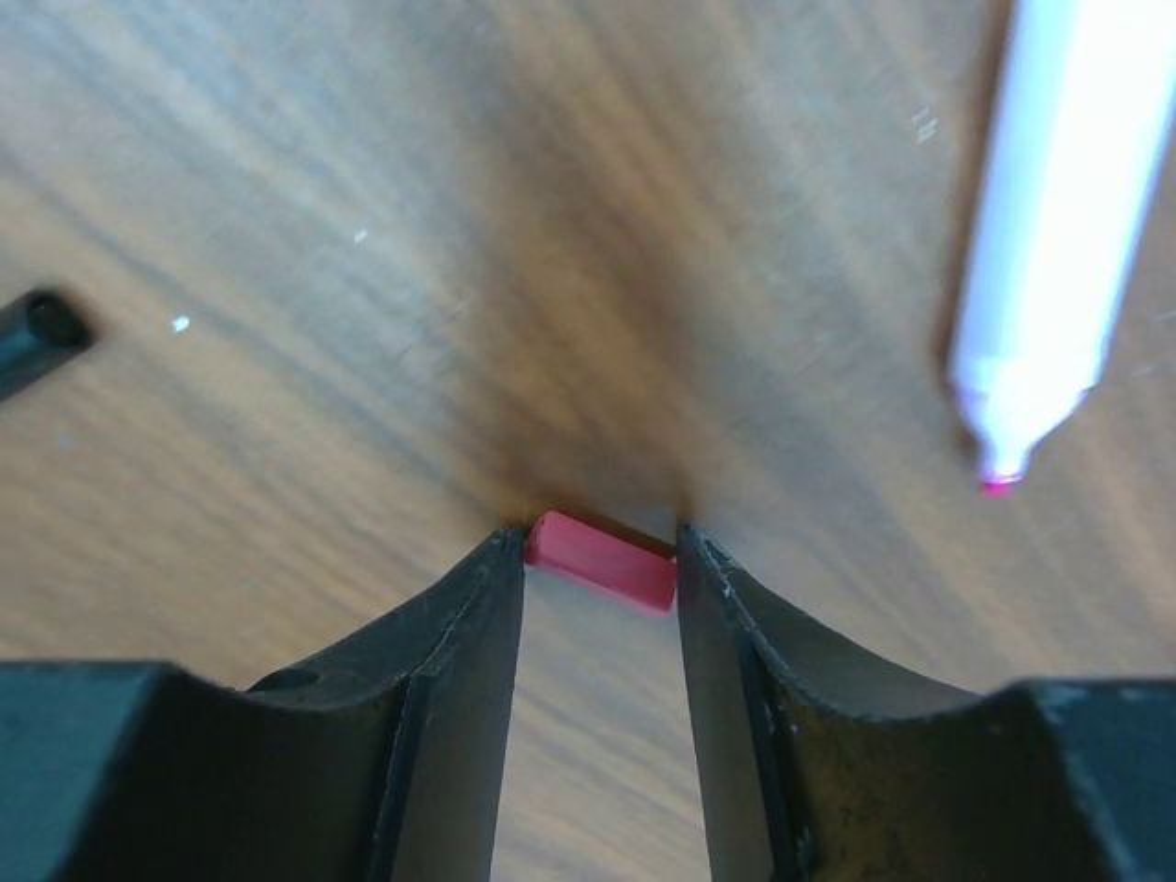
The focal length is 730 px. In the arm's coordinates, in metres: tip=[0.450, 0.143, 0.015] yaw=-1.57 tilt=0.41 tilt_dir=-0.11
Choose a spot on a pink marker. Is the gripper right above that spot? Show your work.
Pink marker: at (1085, 100)
Going straight down, the gripper lands at: (595, 539)
Offset right in the picture ≈ 0.068 m
Offset up in the picture ≈ 0.083 m
Picture right, in the arm's axes = (cos(yaw), sin(yaw)) = (cos(-1.57), sin(-1.57)) = (0.001, -1.000)
Picture up, in the arm's axes = (-sin(yaw), cos(yaw)) = (1.000, 0.001)
Move = offset right × picture right + offset up × picture up = 0.068 × (0.001, -1.000) + 0.083 × (1.000, 0.001) = (0.083, -0.068) m
New position = tip + move = (0.450, 0.143) + (0.083, -0.068) = (0.533, 0.075) m
Length of the move = √(0.083² + (-0.068)²) = 0.107 m
Lined up (within 0.02 m)? 0.107 ≥ 0.02, so no
